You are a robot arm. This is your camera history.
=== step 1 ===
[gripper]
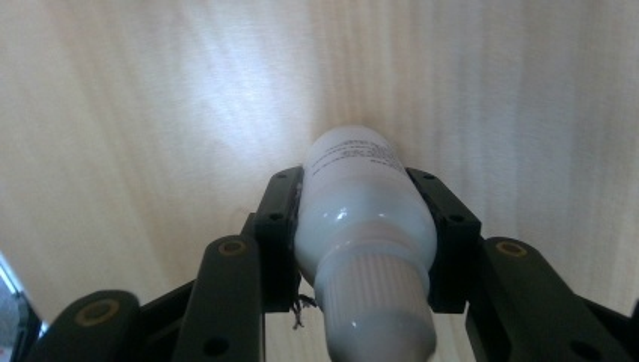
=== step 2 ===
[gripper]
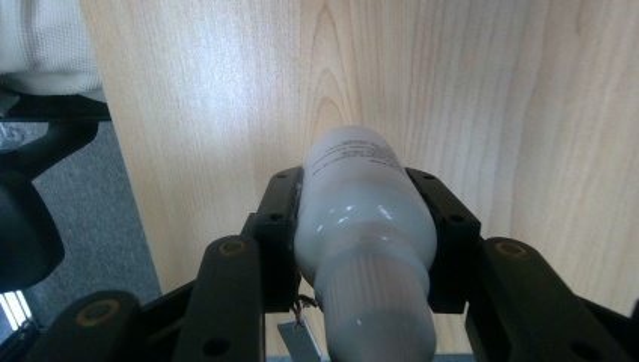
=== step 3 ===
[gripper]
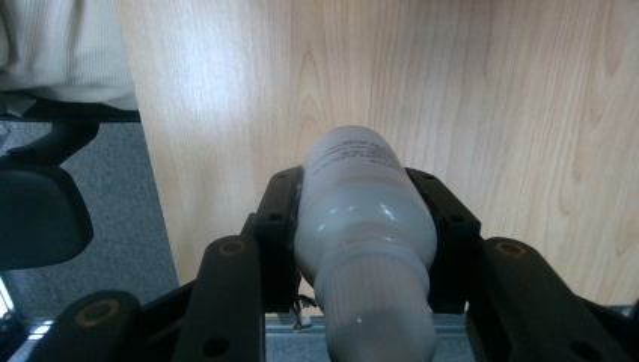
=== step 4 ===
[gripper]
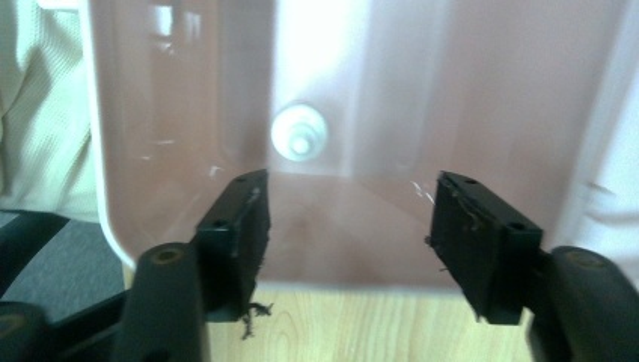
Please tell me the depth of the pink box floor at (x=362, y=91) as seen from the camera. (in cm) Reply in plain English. Seen from the camera, the pink box floor at (x=362, y=91) lies at a depth of 21.5 cm.
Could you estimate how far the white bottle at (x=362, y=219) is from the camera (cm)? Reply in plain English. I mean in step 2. The distance from the camera to the white bottle at (x=362, y=219) is 7.1 cm.
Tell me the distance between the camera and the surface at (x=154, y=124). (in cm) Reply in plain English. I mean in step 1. The distance from the camera to the surface at (x=154, y=124) comes out to 12.7 cm.
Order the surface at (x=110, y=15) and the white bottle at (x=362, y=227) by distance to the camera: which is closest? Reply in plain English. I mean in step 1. Between the surface at (x=110, y=15) and the white bottle at (x=362, y=227), the one more in the foreground is the white bottle at (x=362, y=227).
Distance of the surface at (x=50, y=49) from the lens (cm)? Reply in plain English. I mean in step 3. The range from the camera to the surface at (x=50, y=49) is 25.6 cm.
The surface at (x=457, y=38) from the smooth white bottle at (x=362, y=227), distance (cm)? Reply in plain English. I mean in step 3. The straight-line distance between the surface at (x=457, y=38) and the smooth white bottle at (x=362, y=227) is 21.0 cm.
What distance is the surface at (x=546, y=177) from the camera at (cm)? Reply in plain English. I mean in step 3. The surface at (x=546, y=177) sits 27.3 cm from the camera.
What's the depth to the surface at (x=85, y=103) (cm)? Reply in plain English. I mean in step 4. The estimated depth of the surface at (x=85, y=103) from the camera is 23.8 cm.
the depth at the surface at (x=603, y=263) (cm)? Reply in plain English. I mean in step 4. Along the camera's viewing axis, the surface at (x=603, y=263) is 6.4 cm out.
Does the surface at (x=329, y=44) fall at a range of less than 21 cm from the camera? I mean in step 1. yes
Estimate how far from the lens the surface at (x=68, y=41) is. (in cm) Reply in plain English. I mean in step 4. The surface at (x=68, y=41) is at a depth of 22.3 cm.
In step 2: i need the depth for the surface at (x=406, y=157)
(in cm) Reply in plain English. The distance between the lens and the surface at (x=406, y=157) is 19.4 cm.
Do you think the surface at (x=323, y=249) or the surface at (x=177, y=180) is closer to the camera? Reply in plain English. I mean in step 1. Measured from the camera, the closer of the surface at (x=323, y=249) and the surface at (x=177, y=180) is the surface at (x=323, y=249).
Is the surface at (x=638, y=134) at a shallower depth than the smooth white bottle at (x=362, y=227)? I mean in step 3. no
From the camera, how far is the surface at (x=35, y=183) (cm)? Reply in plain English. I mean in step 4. Along the camera's viewing axis, the surface at (x=35, y=183) is 25.9 cm out.
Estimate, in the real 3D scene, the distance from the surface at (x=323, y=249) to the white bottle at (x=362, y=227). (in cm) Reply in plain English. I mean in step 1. The vector from the surface at (x=323, y=249) to the white bottle at (x=362, y=227) has a length of 1.0 cm.
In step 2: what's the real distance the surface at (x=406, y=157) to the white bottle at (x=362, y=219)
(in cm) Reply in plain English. The surface at (x=406, y=157) and the white bottle at (x=362, y=219) are 13.1 cm apart.
